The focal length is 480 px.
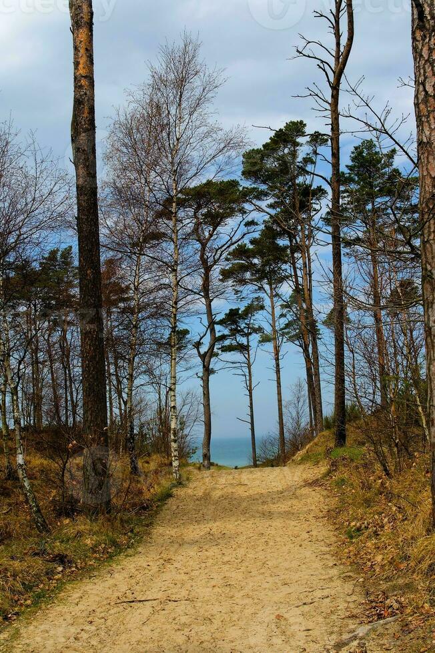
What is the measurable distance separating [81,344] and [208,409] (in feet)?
36.2

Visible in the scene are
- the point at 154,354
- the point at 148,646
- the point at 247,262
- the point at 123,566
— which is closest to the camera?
the point at 148,646

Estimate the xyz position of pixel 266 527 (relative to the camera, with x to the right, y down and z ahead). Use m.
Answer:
(0.77, 3.15, 7.57)

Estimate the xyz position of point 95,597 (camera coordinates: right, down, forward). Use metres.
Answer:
(-1.29, 2.85, 5.07)

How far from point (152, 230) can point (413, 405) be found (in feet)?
28.3

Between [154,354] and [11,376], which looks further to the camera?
[154,354]

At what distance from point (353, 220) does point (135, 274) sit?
9415 millimetres

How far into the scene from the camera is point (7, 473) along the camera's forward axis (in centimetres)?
1002

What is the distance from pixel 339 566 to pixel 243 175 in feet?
54.4

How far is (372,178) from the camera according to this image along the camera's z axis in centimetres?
1670

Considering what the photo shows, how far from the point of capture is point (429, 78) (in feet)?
14.8

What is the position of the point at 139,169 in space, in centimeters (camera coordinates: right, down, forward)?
(-198, -397, 1223)

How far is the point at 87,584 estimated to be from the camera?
214 inches

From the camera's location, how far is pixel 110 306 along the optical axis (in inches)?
677

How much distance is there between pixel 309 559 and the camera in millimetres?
5832

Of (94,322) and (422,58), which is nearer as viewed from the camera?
(422,58)

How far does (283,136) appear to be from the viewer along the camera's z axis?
731 inches

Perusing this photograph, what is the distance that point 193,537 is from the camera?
741 cm

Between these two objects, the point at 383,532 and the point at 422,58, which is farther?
the point at 383,532

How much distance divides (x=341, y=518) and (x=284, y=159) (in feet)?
45.2

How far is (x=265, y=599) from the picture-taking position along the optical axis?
4.72m

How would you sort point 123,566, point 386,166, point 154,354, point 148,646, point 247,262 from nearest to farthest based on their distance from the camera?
point 148,646 → point 386,166 → point 123,566 → point 154,354 → point 247,262

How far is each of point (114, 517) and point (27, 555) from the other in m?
1.72
